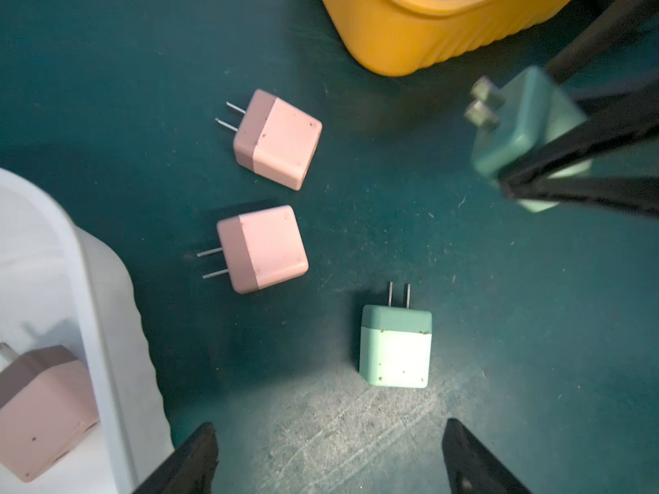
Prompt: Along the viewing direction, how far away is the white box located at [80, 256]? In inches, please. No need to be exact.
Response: 4 inches.

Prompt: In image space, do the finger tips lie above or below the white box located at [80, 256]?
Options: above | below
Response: below

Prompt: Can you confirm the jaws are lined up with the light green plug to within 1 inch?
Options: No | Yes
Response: No

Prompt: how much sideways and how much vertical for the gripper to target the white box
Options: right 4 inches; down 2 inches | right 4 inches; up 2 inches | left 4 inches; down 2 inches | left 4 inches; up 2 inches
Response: left 4 inches; up 2 inches

